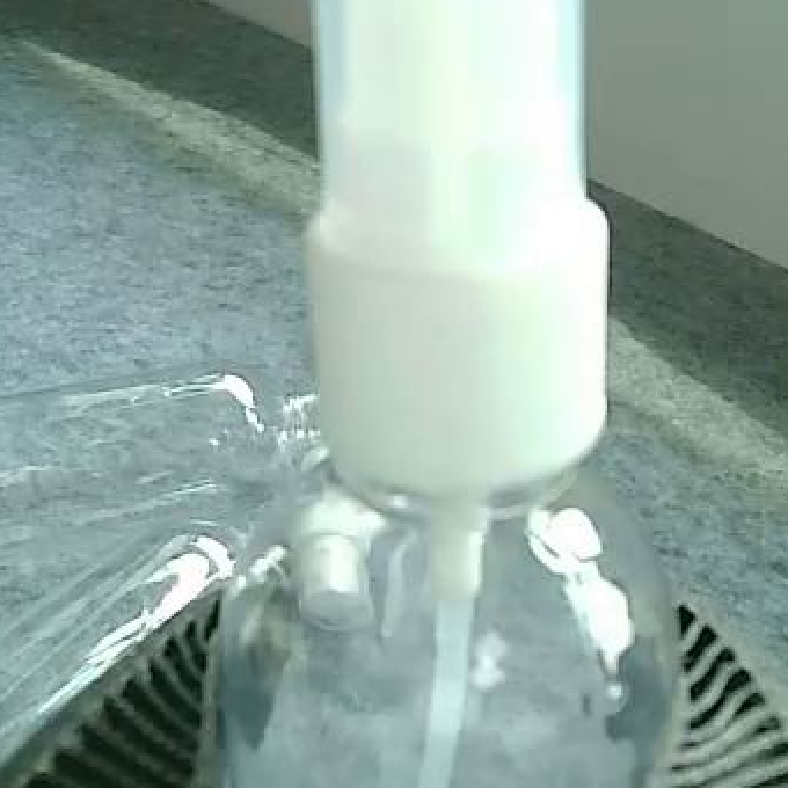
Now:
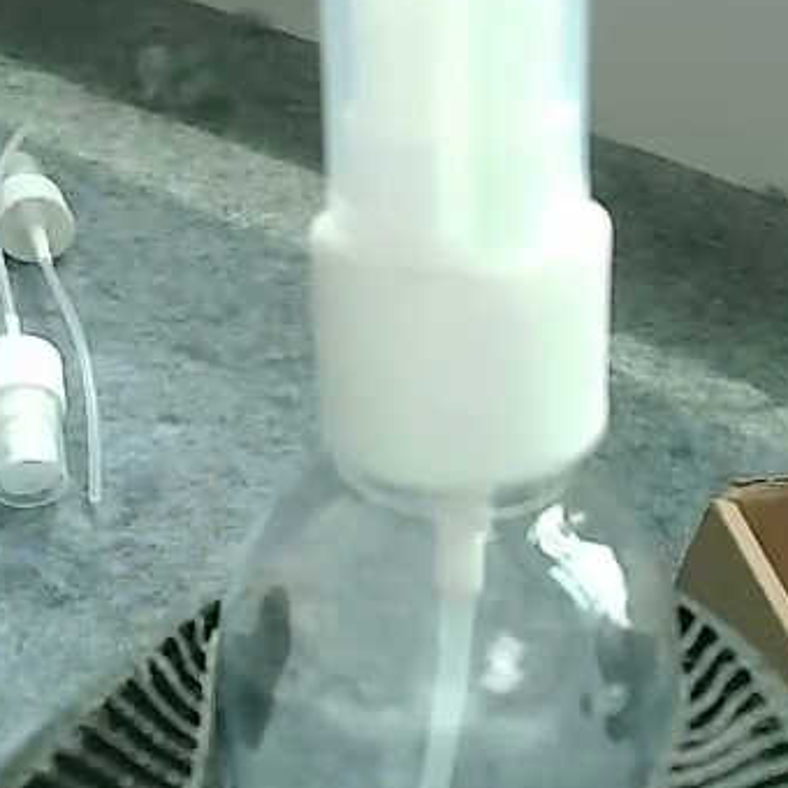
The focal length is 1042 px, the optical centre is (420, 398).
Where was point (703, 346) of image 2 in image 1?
out of view
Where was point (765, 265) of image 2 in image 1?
out of view
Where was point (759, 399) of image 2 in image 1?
out of view
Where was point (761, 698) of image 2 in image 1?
on the gripper
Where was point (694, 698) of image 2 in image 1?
on the gripper
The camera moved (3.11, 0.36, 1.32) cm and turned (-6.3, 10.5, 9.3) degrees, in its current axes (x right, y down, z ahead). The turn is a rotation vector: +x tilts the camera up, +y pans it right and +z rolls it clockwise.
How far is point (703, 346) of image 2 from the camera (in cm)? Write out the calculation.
Match in image 1: out of view, so can't triangulate
Depth ≈ 35.1 cm
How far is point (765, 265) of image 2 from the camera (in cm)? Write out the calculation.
Match in image 1: out of view, so can't triangulate
Depth ≈ 39.4 cm
